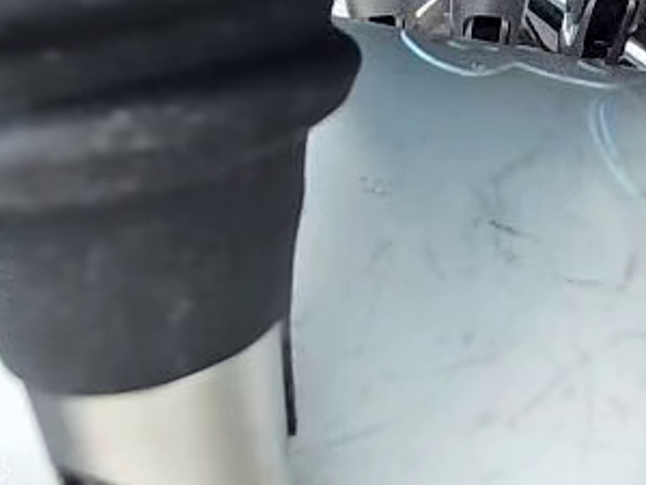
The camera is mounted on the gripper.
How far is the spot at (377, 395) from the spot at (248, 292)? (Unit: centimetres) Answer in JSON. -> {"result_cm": 3.1}
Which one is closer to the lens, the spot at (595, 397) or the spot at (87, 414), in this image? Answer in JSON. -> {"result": "spot at (87, 414)"}
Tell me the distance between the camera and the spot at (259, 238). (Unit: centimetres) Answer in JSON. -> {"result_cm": 5.8}
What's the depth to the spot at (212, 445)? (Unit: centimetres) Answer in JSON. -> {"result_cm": 6.6}
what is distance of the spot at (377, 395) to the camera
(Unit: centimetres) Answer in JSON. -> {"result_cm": 8.4}
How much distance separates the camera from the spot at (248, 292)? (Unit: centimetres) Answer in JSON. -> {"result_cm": 6.0}
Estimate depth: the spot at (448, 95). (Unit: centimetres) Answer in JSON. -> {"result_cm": 9.3}
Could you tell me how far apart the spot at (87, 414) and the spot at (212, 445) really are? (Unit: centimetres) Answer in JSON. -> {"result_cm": 1.2}
